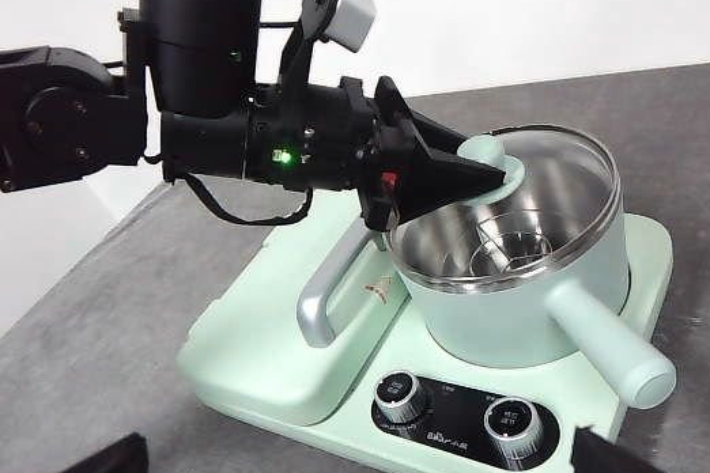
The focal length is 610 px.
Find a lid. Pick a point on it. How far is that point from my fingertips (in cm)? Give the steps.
Where the fingertips would meet: pixel (363, 451), depth ≈ 12.3 cm
Lid: pixel (528, 230), depth ≈ 44.5 cm
Ahead = object depth - fingertip depth = 44.5 - 12.3 = 32.2 cm
Right of the fingertips ≈ 12.2 cm
Down from the fingertips ≈ -8.3 cm
Total distance = √(ahead² + right² + down²) = √(32.2² + 12.2² + (-8.3)²) = 35.4 cm
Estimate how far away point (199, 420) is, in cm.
59.0
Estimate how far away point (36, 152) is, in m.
0.309
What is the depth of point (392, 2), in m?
0.808
